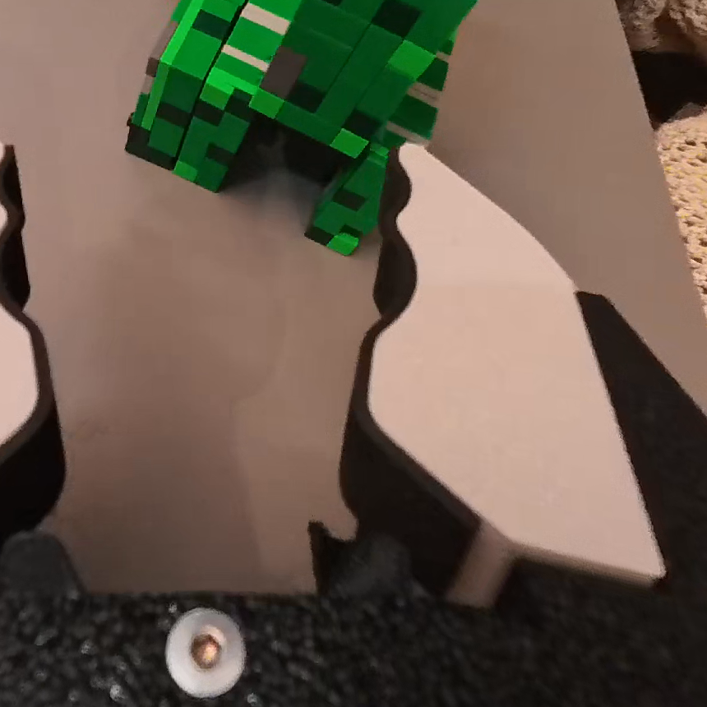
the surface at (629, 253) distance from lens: 11 in
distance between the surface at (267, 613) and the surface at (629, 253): 10 in
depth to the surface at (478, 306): 4 in
